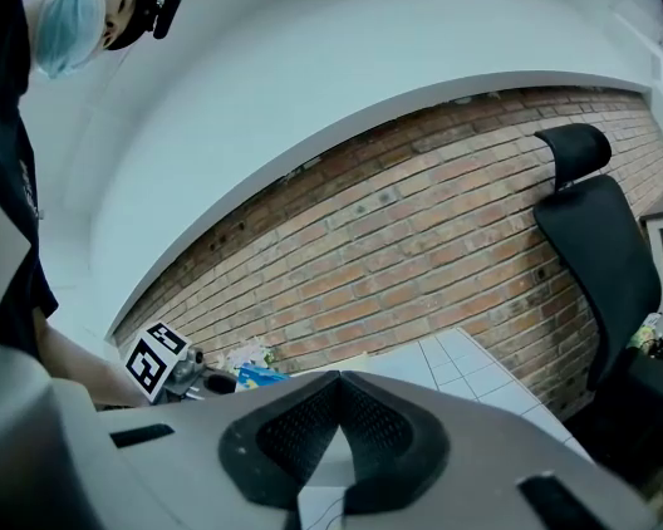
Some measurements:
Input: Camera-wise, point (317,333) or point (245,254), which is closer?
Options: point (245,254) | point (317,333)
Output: point (317,333)
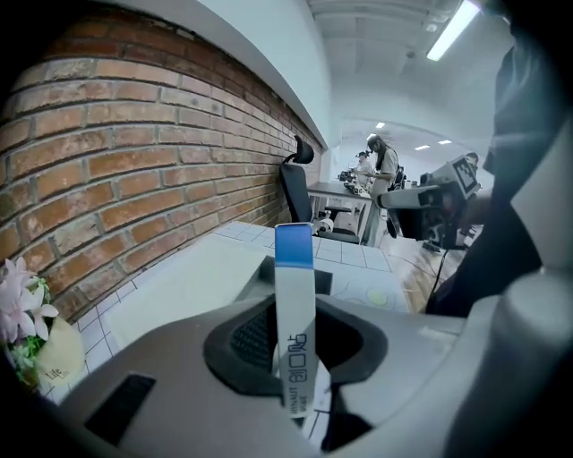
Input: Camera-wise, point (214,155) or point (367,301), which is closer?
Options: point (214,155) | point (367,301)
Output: point (367,301)
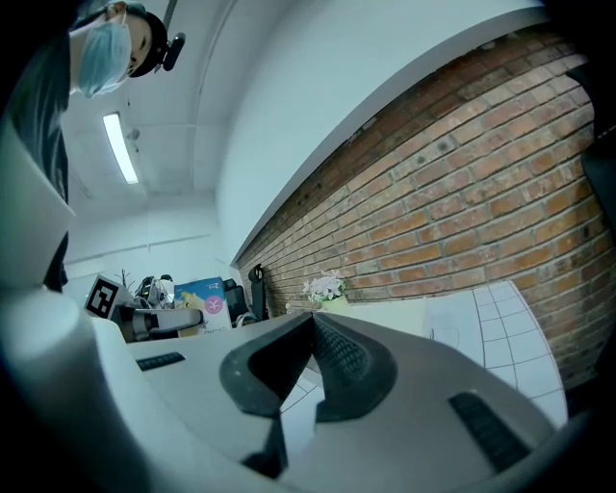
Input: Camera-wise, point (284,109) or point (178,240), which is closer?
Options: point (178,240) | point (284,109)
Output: point (284,109)
